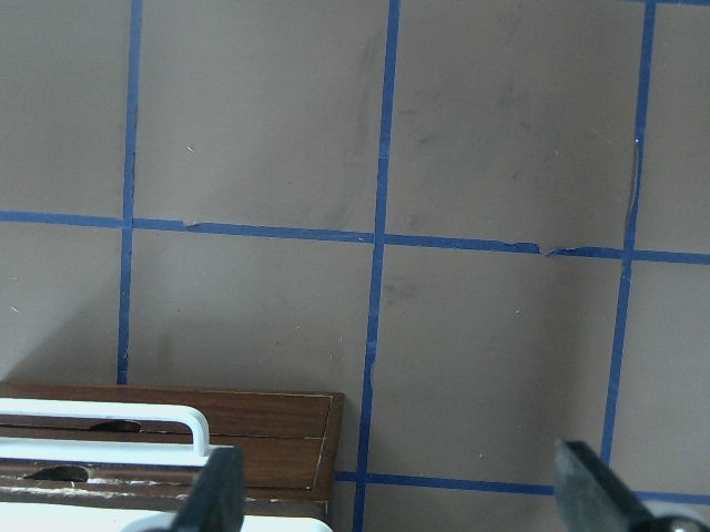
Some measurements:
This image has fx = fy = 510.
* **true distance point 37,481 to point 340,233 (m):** 0.30
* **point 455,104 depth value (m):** 0.48
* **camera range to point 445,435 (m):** 0.51
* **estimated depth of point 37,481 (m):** 0.31
